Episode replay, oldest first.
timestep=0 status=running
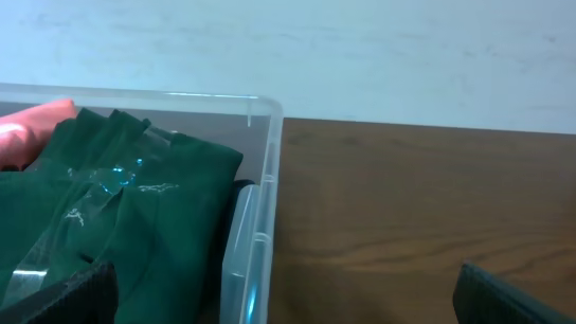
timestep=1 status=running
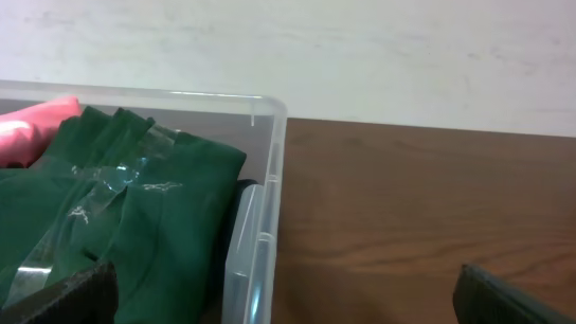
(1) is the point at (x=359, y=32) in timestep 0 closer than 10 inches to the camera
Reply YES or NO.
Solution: NO.
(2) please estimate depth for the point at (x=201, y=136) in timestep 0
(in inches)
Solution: Approximately 13.4 inches.
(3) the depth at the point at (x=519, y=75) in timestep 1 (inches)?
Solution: Approximately 22.3 inches.
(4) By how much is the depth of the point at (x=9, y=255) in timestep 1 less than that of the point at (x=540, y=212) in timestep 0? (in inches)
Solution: 10.6 inches.
